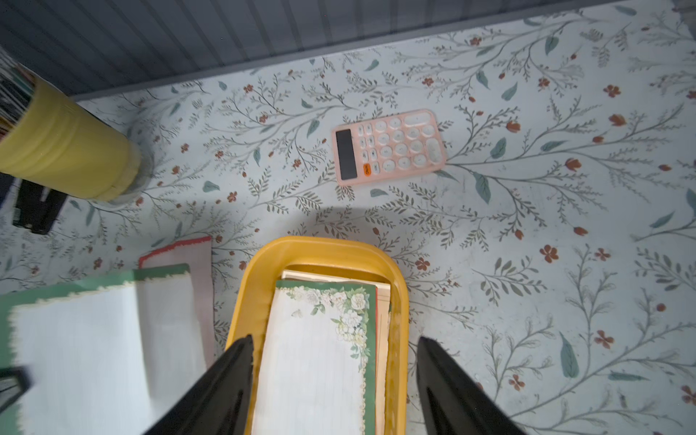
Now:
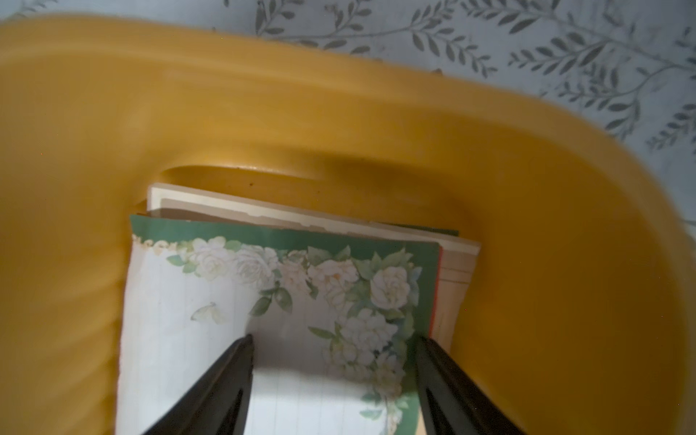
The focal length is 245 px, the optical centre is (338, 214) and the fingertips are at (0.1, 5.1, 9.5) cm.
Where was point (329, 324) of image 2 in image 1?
[337, 317]
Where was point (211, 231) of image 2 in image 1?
[300, 284]
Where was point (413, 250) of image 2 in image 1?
[365, 287]
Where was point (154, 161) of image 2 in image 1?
[284, 263]
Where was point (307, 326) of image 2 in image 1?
[330, 318]
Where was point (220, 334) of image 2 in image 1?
[300, 322]
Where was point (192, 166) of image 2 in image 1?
[295, 264]
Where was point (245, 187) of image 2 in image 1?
[311, 269]
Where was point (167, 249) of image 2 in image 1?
[286, 290]
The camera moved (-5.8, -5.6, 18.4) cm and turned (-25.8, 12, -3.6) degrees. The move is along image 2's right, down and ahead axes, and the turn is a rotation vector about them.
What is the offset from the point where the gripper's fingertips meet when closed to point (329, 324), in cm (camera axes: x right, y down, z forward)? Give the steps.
Same point in image 1: (337, 317)
Lens distortion: small, but non-square pixels can throw off triangulation
Depth ≈ 9.3 cm
Right of the camera ≈ -0.3 cm
Down from the camera ≈ 4.0 cm
From the fingertips = (right, down, depth) - fingertips = (-0.3, 4.0, 9.3) - (0.1, 5.1, 9.5) = (-0.4, -1.1, -0.2) cm
If I closed now, would that point be between the fingertips? maybe
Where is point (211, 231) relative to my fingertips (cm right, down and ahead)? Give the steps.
Same point in image 1: (300, 284)
Lens distortion: small, but non-square pixels can throw off triangulation
Depth ≈ 8.8 cm
Right of the camera = (x - centre x) · depth / focal length = (211 - 338) · 8.8 / 245 = -4.6 cm
Down from the camera = (y - centre y) · depth / focal length = (231 - 214) · 8.8 / 245 = 0.6 cm
From the fingertips = (right, down, depth) - fingertips = (-4.6, 0.6, 8.8) - (0.1, 5.1, 9.5) = (-4.7, -4.5, -0.7) cm
If I closed now, would that point be between the fingertips? no
